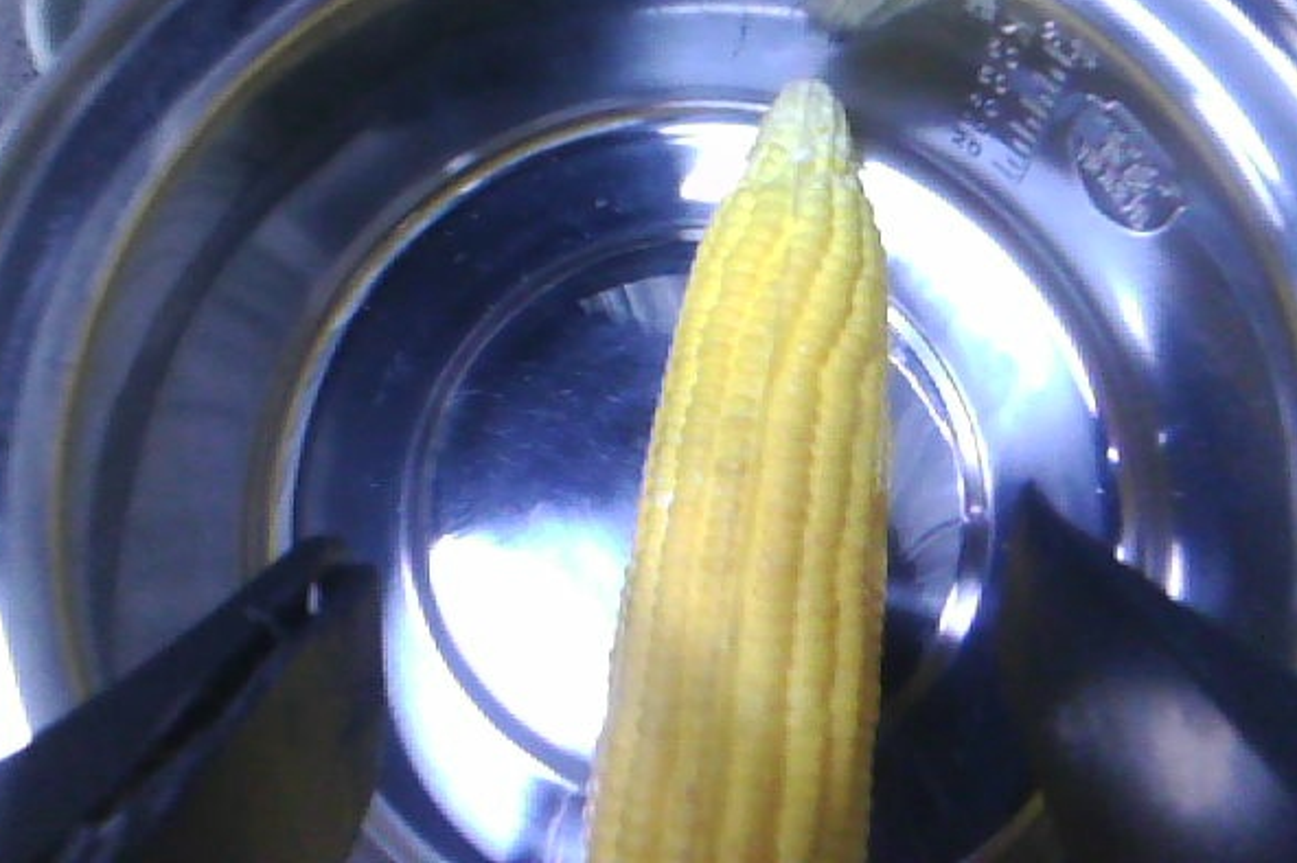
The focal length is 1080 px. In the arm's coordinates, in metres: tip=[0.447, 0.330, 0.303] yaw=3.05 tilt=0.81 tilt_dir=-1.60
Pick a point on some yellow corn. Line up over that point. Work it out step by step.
Yellow corn: pixel (735, 758)
Where the gripper would land: (704, 648)
Error right in the picture ≈ 0.003 m
Error up in the picture ≈ -0.014 m
Picture right, in the arm's axes = (cos(yaw), sin(yaw)) = (cos(3.05), sin(3.05)) = (-0.996, 0.091)
Picture up, in the arm's axes = (-sin(yaw), cos(yaw)) = (-0.091, -0.996)
Move = error right · picture right + error up · picture up = 0.003 · (-0.996, 0.091) + (-0.014) · (-0.091, -0.996) = (-0.002, 0.014) m
Goal = tip + move = (0.447, 0.330) + (-0.002, 0.014) = (0.445, 0.344) m
Length of the move = √((-0.002)² + 0.014²) = 0.014 m
Already lined up (within 0.02 m)? 0.014 < 0.02, so yes
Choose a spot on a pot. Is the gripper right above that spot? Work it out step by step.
Pot: pixel (334, 233)
Where the gripper would land: (704, 648)
Error right in the picture ≈ -0.079 m
Error up in the picture ≈ 0.094 m
Picture right, in the arm's axes = (cos(yaw), sin(yaw)) = (cos(3.05), sin(3.05)) = (-0.996, 0.091)
Picture up, in the arm's axes = (-sin(yaw), cos(yaw)) = (-0.091, -0.996)
Move = error right · picture right + error up · picture up = -0.079 · (-0.996, 0.091) + 0.094 · (-0.091, -0.996) = (0.070, -0.101) m
Goal = tip + move = (0.447, 0.330) + (0.070, -0.101) = (0.517, 0.229) m
Length of the move = √(0.070² + (-0.101)²) = 0.123 m
Lined up (within 0.02 m)? 0.123 ≥ 0.02, so no
